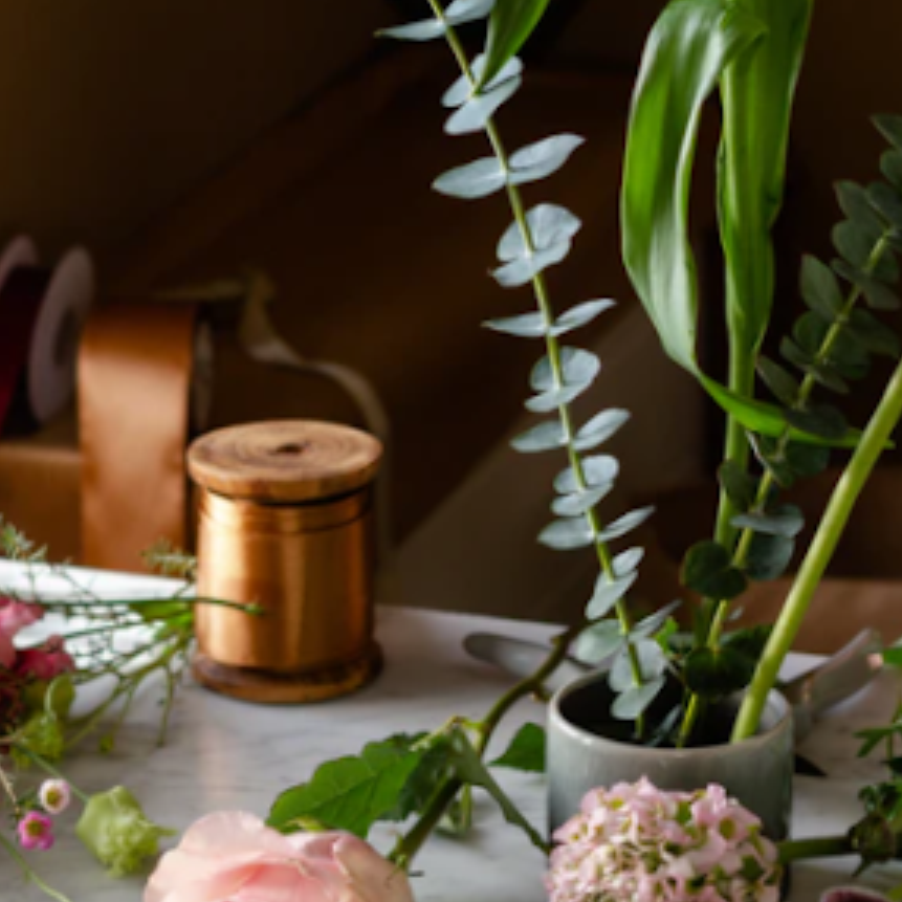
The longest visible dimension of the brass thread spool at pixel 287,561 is 0.12 m.
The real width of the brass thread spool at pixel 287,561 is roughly 0.07 m.
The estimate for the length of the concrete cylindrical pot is 0.09 m.
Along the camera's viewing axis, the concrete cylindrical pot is 1.24 m out.
